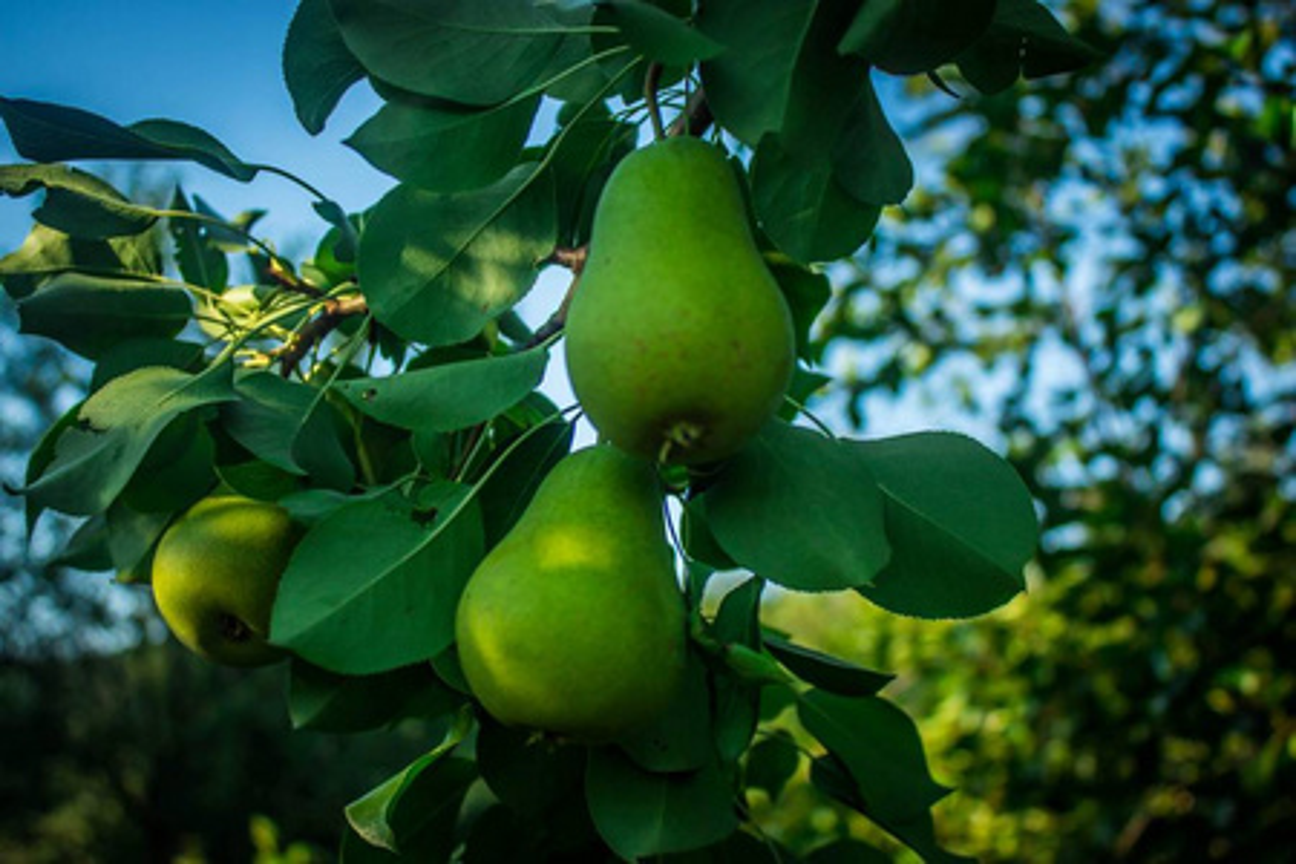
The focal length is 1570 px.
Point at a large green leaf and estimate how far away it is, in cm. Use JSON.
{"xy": [447, 393], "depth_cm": 49.2}
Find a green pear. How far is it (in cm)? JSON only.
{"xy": [678, 312], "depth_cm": 42.1}
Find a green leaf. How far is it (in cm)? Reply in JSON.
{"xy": [378, 583], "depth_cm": 46.9}
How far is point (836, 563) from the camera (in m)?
0.46
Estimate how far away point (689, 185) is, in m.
0.48
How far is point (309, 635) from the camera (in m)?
0.45
